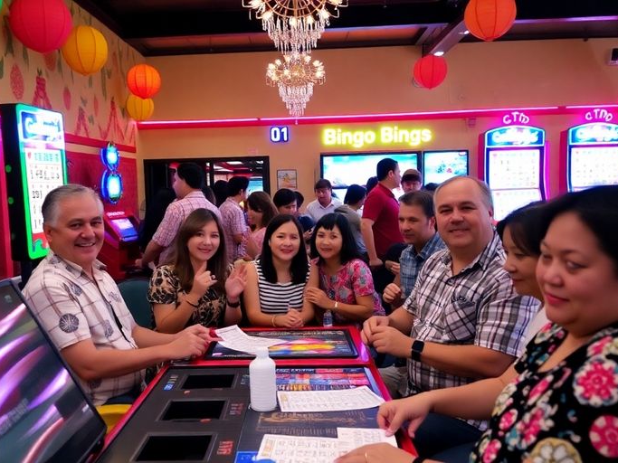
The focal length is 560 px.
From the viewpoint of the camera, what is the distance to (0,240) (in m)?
4.03

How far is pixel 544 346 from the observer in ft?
3.88

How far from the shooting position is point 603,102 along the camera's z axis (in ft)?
28.2

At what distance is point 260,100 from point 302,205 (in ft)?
5.60

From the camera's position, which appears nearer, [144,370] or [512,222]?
[512,222]

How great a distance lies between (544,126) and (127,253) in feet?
20.7

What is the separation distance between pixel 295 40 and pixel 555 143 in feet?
18.2

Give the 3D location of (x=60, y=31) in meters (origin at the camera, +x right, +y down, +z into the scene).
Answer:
(-1.90, -1.53, 4.13)

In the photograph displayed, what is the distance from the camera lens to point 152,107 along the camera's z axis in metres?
7.38

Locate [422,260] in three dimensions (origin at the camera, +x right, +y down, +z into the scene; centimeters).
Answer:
(66, 17, 332)

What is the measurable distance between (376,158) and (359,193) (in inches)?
88.5

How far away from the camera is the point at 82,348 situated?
6.14 feet

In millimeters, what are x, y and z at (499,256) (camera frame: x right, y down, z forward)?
(710, 93, 2138)

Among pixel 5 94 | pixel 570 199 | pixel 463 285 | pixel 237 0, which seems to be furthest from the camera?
pixel 237 0

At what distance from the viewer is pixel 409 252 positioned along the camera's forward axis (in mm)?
3411

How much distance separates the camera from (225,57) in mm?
8322

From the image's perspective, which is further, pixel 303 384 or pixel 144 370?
pixel 144 370

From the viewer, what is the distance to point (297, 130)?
8352mm

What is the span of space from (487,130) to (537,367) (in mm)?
7384

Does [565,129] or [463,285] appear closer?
[463,285]

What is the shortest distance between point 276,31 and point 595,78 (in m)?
6.29

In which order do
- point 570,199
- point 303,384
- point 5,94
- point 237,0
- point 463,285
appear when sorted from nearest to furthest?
point 570,199 < point 303,384 < point 463,285 < point 5,94 < point 237,0

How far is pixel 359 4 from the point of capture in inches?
265
